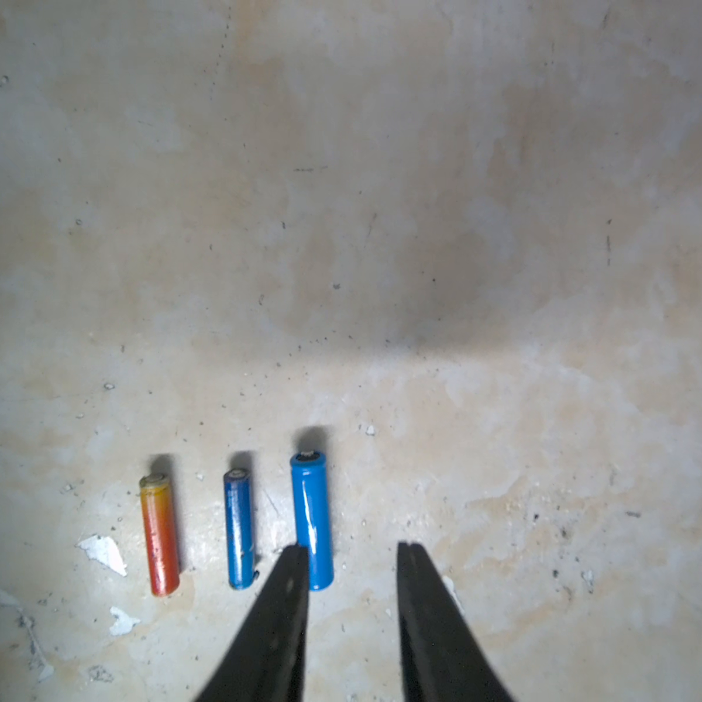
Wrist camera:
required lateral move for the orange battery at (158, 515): left
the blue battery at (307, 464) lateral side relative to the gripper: left
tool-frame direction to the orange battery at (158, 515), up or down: down
